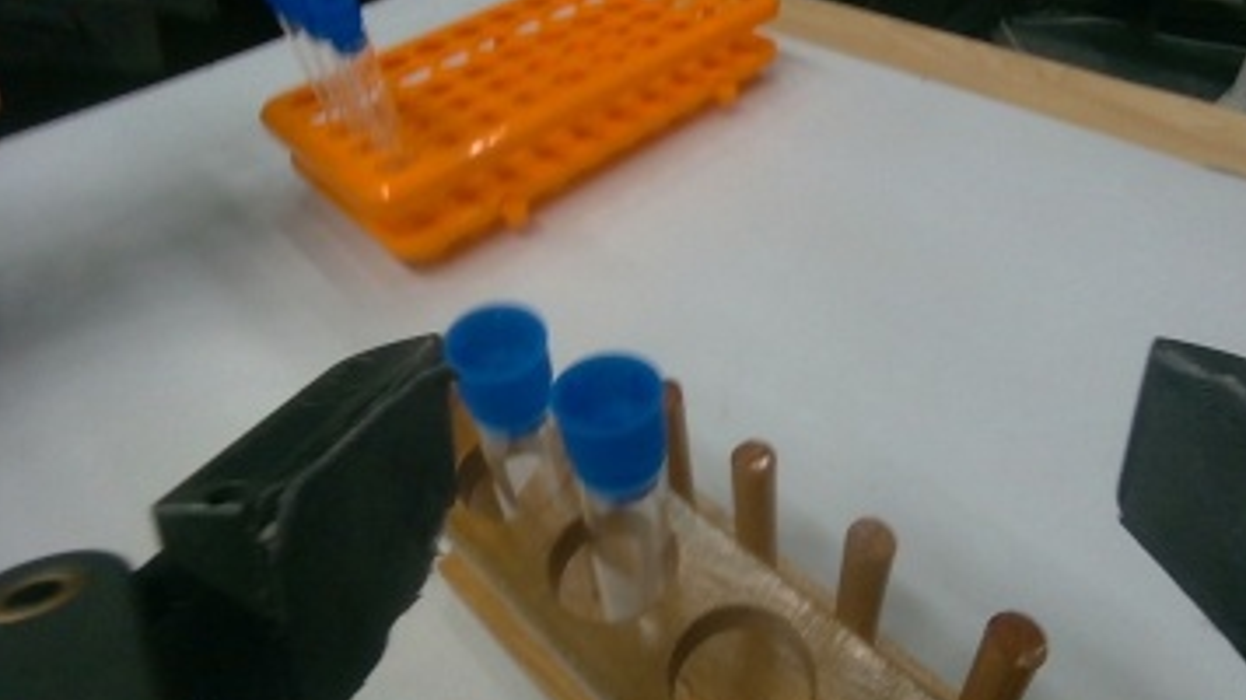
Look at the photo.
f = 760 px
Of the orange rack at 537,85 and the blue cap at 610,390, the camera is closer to the blue cap.
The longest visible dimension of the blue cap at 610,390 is 2.1 centimeters.
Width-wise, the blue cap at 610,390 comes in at 1.4 centimeters.
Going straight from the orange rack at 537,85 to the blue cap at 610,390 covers 27.3 centimeters.
